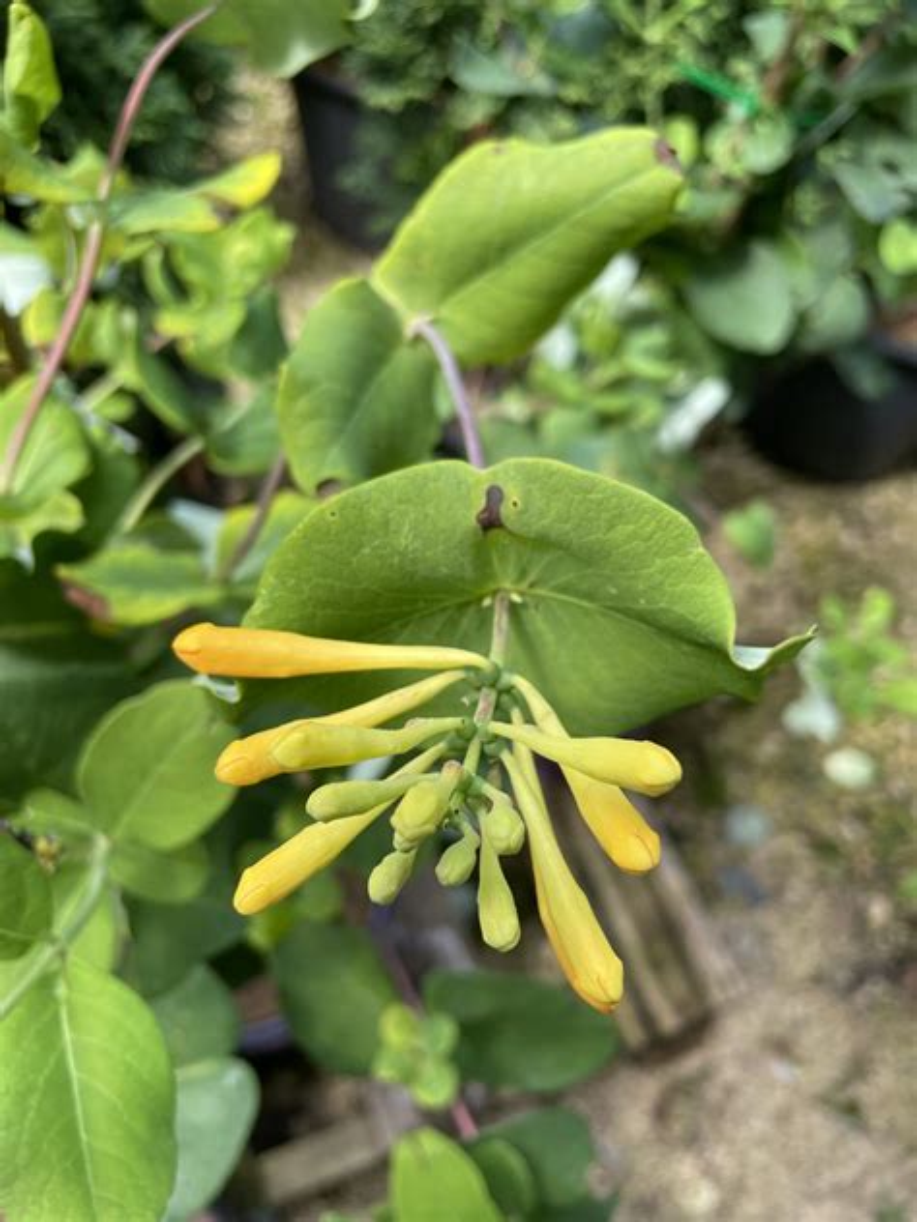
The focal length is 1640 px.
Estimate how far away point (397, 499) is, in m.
0.21
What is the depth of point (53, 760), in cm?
29.1
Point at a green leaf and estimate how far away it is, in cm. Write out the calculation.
Pixel: (560, 571)
Edge pixels: (277, 555), (803, 640)
Size in the image = sqrt((803 - 277)^2 + (640 - 555)^2) = 533 px
Actual size ≈ 7.0 cm
Depth = focal length * actual size / size in the image = 1640 * 7.0 / 533 = 21.5 cm
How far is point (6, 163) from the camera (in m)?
0.23
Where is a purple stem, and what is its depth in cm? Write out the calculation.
Pixel: (453, 389)
Edge pixels: (426, 320), (484, 465)
Size in the image = sqrt((484 - 426)^2 + (465 - 320)^2) = 156 px
Actual size ≈ 2.4 cm
Depth = focal length * actual size / size in the image = 1640 * 2.4 / 156 = 25.2 cm
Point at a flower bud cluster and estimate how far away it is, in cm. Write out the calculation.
Pixel: (442, 784)
Edge pixels: (175, 648), (647, 869)
Size in the image = sqrt((647 - 175)^2 + (869 - 648)^2) = 521 px
Actual size ≈ 6.4 cm
Depth = focal length * actual size / size in the image = 1640 * 6.4 / 521 = 20.1 cm
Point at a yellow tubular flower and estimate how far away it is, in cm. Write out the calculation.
Pixel: (300, 652)
Edge pixels: (173, 648), (486, 660)
Size in the image = sqrt((486 - 173)^2 + (660 - 648)^2) = 313 px
Actual size ≈ 3.8 cm
Depth = focal length * actual size / size in the image = 1640 * 3.8 / 313 = 19.9 cm
